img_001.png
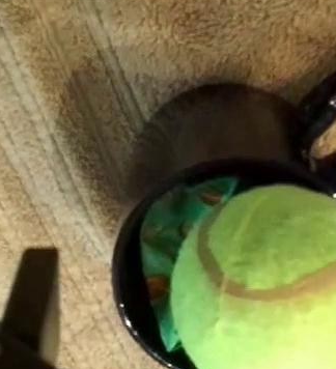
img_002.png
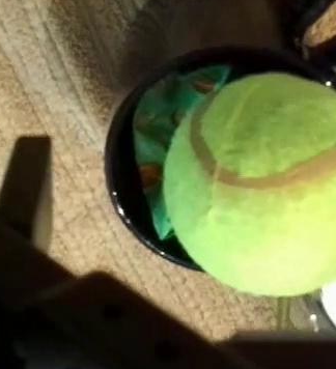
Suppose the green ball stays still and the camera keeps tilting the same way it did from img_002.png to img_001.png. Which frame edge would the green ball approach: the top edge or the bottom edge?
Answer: the bottom edge
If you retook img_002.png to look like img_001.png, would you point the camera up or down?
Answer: up
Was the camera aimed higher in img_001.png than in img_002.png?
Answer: yes
